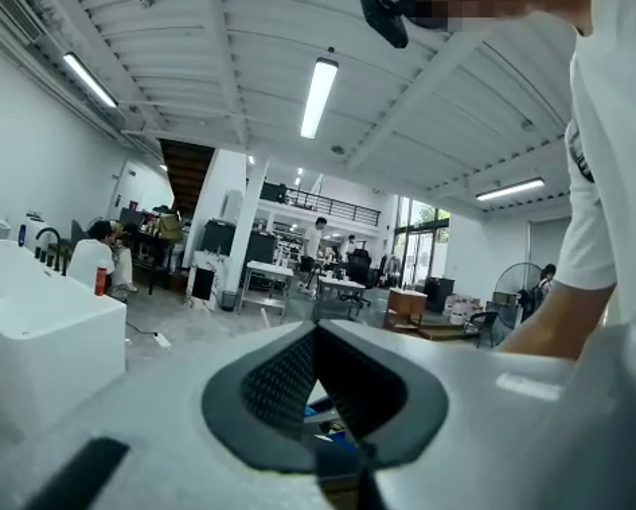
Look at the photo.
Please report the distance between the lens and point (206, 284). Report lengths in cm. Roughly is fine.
approx. 272 centimeters

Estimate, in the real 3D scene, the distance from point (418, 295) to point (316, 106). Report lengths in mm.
approx. 3474 millimeters

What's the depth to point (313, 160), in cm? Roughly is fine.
approx. 340 centimeters

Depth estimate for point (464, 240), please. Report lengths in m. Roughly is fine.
approx. 4.45 meters

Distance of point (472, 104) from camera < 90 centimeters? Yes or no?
no

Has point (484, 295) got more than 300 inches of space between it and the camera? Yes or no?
no

